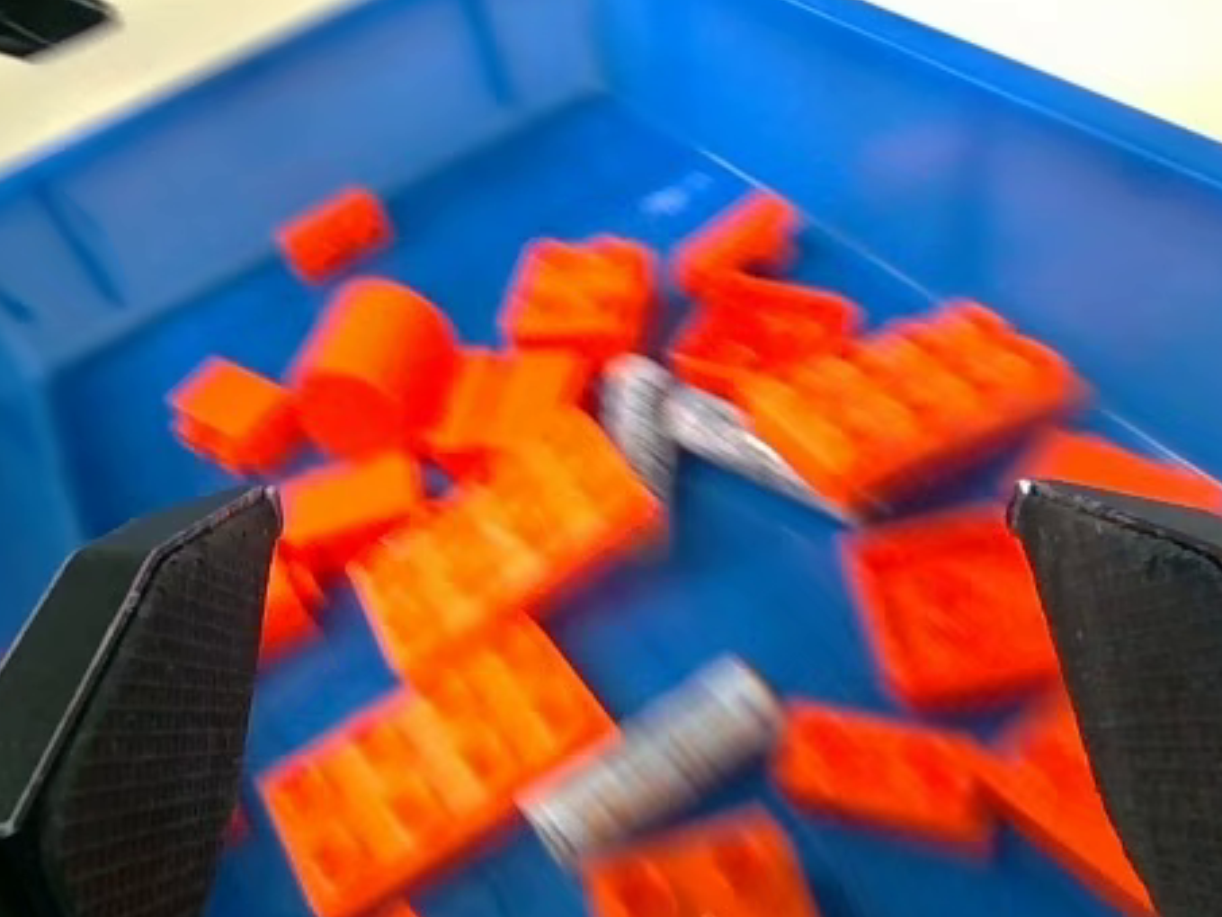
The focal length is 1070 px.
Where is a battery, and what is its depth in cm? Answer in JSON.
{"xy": [708, 724], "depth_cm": 17.9}
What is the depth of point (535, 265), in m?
0.270
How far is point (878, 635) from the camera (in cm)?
17.6
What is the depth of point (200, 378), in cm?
27.8
